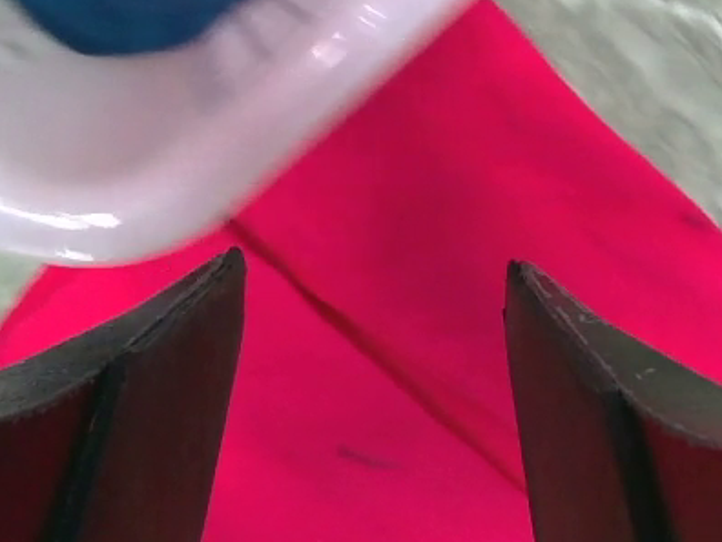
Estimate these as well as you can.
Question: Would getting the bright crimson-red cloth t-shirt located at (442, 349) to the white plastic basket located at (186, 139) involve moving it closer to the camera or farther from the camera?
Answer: Closer.

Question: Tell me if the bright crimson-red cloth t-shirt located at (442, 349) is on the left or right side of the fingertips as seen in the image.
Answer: Right.

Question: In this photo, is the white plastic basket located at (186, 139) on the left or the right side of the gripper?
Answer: Left.

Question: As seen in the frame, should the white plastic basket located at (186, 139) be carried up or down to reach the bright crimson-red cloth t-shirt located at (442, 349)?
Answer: Down.

